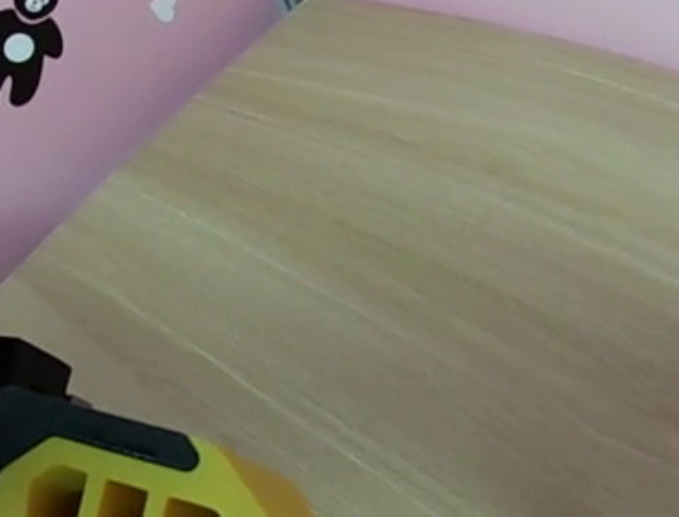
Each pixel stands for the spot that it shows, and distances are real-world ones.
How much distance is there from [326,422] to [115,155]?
484 millimetres

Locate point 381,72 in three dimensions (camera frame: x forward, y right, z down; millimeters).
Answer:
(731, 44, -178)

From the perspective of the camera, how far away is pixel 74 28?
768 millimetres

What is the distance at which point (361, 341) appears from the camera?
1.728 ft

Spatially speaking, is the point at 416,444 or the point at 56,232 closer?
the point at 416,444

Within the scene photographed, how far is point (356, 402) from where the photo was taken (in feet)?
1.623

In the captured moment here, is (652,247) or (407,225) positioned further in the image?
(407,225)

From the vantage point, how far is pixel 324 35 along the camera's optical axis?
0.816 meters

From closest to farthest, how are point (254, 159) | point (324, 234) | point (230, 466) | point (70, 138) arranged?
point (230, 466) < point (324, 234) < point (254, 159) < point (70, 138)

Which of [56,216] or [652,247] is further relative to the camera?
[56,216]

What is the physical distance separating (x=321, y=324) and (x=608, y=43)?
1.230ft

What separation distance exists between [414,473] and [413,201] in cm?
22.8

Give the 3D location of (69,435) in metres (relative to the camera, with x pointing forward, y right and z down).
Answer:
(0.120, -0.044, 0.029)

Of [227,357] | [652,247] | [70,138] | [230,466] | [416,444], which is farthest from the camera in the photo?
[70,138]

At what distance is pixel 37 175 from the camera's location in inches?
31.00

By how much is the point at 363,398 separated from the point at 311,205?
198 mm

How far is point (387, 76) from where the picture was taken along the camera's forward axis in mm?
723

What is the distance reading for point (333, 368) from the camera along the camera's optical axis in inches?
20.46

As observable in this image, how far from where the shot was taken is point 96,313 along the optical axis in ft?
2.088

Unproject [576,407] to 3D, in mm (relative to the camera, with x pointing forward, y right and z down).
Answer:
(441, 144, 85)

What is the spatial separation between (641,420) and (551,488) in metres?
0.068

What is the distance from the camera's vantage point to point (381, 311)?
53.9 centimetres

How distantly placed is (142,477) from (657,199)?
19.29 inches
